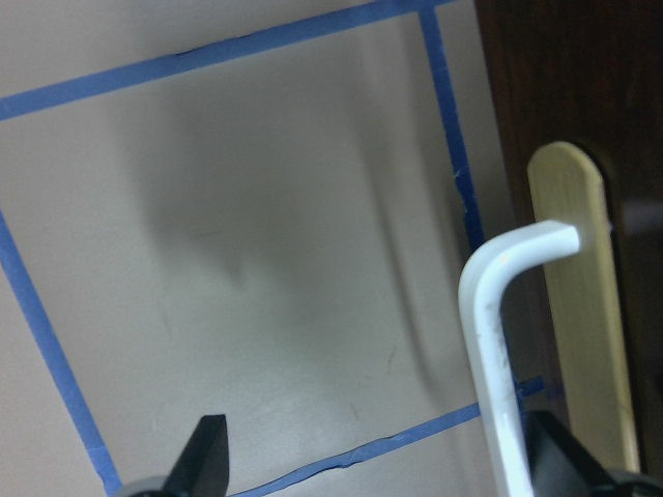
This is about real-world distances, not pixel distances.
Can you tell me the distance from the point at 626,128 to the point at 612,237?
3.3 centimetres

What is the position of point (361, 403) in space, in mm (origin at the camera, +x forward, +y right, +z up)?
(289, 16, -92)

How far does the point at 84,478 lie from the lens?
0.872 feet

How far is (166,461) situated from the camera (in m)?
0.273

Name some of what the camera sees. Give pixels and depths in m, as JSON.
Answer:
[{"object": "white bent handle", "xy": [497, 342], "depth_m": 0.168}]

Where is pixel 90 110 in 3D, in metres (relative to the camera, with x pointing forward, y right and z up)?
(0.235, -0.119, 0.069)

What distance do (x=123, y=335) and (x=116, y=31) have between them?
154mm

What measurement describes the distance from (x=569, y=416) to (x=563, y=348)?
0.034m

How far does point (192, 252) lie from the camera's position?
0.256 m

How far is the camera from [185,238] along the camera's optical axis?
0.833 feet

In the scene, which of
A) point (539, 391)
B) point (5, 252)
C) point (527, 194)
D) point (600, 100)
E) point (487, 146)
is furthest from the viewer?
point (539, 391)

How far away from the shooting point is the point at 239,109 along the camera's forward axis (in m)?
0.248

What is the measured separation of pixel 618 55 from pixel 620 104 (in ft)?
0.043

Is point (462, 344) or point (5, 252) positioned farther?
point (462, 344)

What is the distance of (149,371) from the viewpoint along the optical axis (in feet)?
0.860

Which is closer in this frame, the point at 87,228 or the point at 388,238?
the point at 87,228

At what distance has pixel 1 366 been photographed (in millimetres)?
248

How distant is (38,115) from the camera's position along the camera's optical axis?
23.1cm
